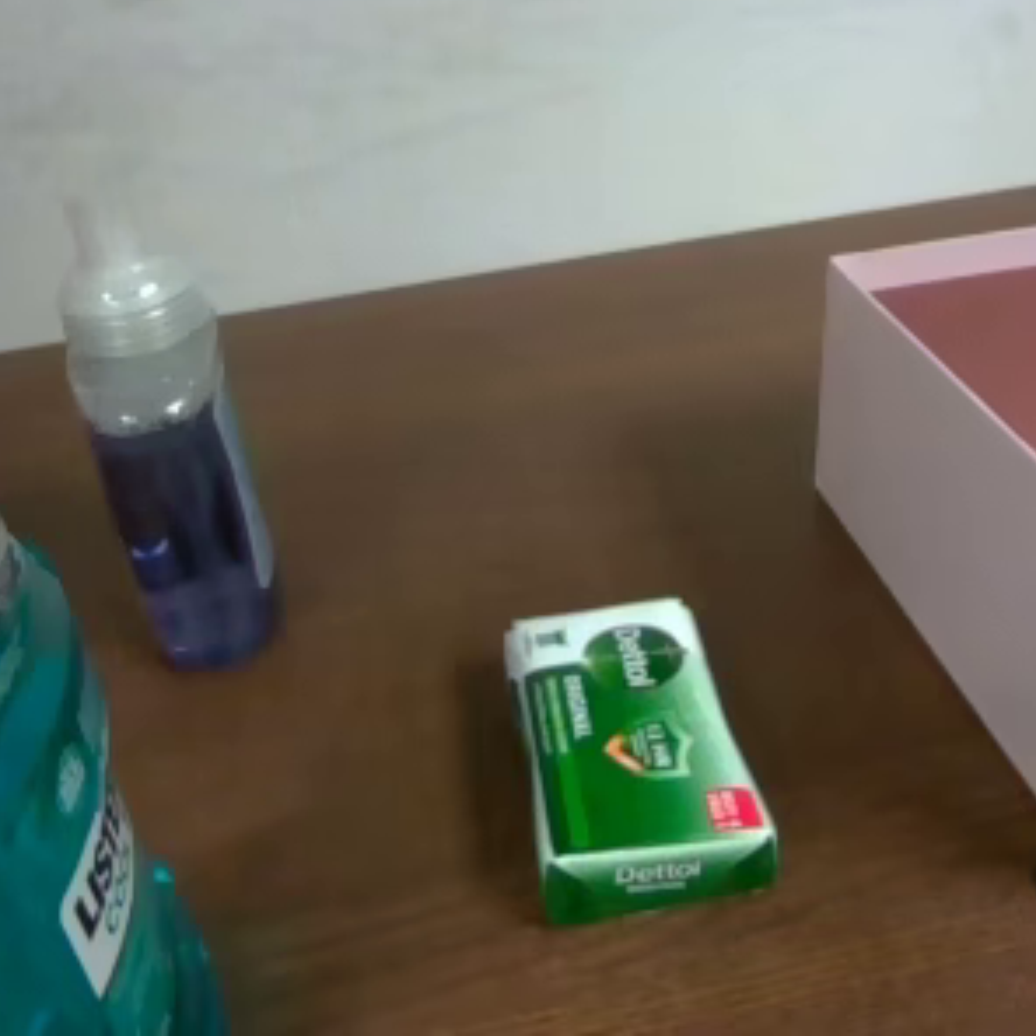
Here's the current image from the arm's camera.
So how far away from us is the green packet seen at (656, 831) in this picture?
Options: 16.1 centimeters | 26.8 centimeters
26.8 centimeters
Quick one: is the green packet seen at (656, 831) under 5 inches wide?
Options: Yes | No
Yes
